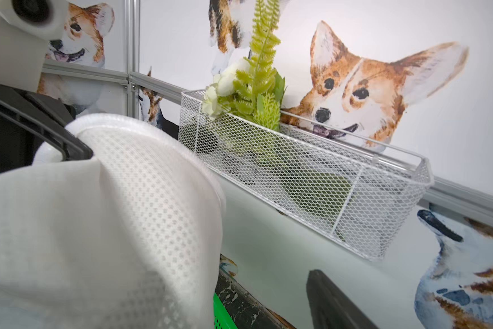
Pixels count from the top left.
TCP to the basket at [271, 159] along tool axis: 216mm
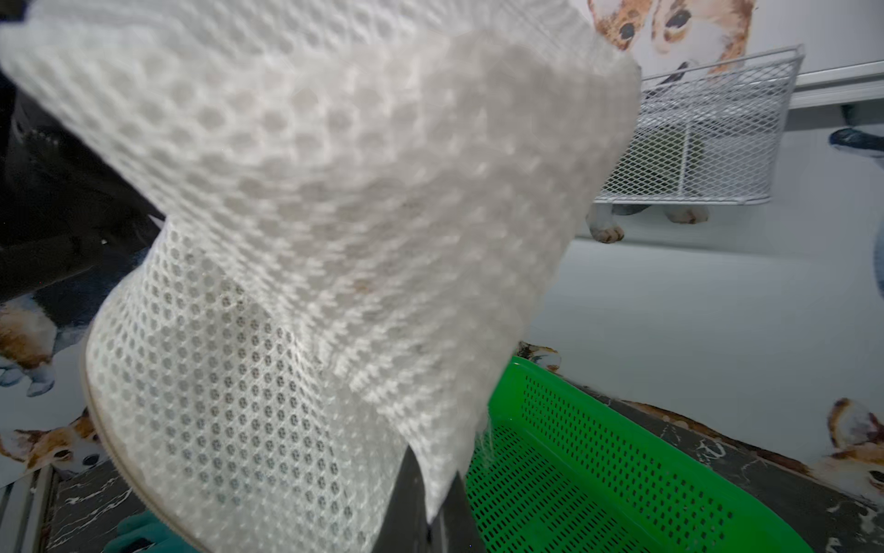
TCP to the green perforated basket at [575, 482] along tool axis: 192mm
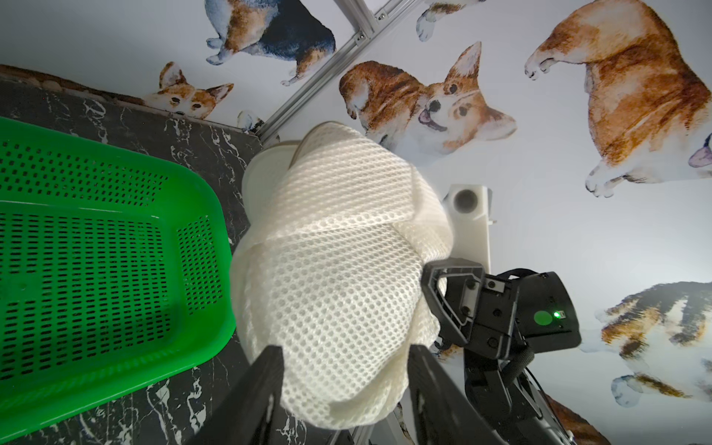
TCP to the green perforated basket at [115, 247] along tool axis: 234mm
